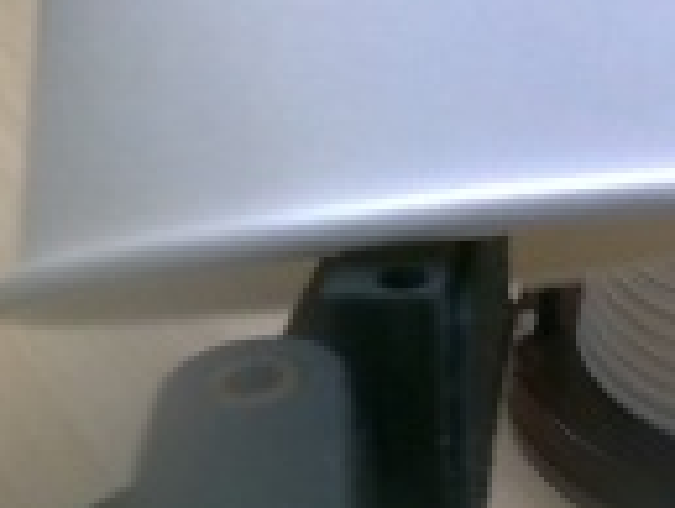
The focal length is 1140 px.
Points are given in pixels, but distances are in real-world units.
the point at (384, 138)–the point at (117, 175) distance: 0.025 m
nearer of the point at (2, 458) and the point at (620, 170): The point at (620, 170)
farther of the point at (604, 34) and the point at (635, 280): The point at (635, 280)
